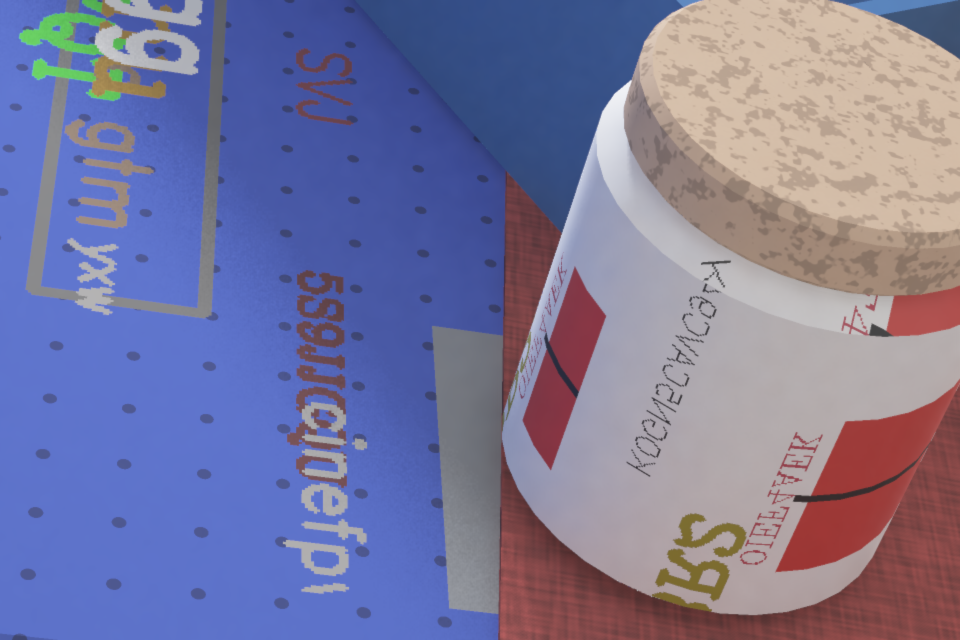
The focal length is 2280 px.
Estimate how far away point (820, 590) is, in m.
0.462
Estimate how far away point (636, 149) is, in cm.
42.1
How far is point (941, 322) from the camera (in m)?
0.416
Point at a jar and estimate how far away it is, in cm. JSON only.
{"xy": [749, 307], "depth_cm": 40.8}
